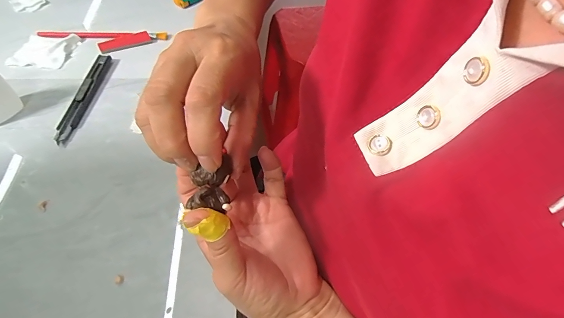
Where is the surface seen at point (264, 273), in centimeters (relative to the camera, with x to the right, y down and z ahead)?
(-1.1, 7.3, 21.1)

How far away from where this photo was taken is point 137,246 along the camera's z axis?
10.96 inches

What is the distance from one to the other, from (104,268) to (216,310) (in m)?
0.098

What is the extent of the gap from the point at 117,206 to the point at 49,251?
6.0cm

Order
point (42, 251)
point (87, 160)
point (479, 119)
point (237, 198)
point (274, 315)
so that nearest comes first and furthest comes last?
1. point (479, 119)
2. point (274, 315)
3. point (237, 198)
4. point (42, 251)
5. point (87, 160)

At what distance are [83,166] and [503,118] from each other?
339 millimetres

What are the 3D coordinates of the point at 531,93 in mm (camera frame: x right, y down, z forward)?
(100, -27, 134)

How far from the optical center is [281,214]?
25.3cm

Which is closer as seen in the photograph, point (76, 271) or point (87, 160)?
point (76, 271)

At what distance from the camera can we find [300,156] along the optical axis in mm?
239

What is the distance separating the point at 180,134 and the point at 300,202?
0.112 meters

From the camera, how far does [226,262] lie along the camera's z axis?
7.73 inches

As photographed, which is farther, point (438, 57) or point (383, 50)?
point (383, 50)

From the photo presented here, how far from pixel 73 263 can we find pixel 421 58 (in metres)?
0.295

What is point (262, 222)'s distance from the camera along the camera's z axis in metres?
0.250

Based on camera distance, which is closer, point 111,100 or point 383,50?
point 383,50

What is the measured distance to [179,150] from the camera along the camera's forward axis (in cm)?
17.6

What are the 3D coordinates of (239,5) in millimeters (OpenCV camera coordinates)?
(-33, -119, 257)

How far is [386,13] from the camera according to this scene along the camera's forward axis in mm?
192

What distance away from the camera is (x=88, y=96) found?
0.374 metres

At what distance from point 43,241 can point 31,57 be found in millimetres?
265

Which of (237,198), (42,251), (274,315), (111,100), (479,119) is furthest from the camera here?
(111,100)

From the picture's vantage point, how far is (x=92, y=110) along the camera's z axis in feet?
1.205
